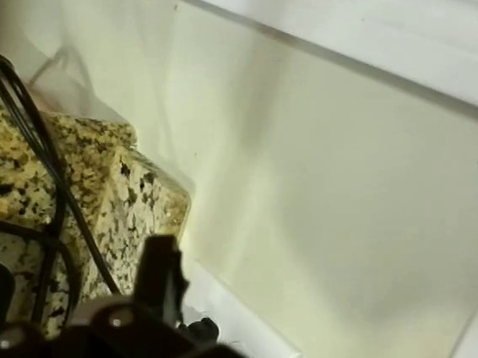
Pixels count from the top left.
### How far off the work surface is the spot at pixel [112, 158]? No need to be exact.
It's 0 millimeters up.

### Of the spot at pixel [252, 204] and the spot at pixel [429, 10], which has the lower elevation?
It's the spot at pixel [252, 204].

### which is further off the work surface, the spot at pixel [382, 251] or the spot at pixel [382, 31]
It's the spot at pixel [382, 251].

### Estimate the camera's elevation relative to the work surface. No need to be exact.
The camera is at 471 millimeters.

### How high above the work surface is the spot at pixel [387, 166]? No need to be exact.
It's 264 millimeters up.

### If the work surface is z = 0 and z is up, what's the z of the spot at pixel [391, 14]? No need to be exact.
It's 239 millimeters up.

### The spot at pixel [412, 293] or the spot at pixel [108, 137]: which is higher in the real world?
It's the spot at pixel [412, 293].

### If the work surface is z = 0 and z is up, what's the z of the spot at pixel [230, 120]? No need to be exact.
It's 119 millimeters up.

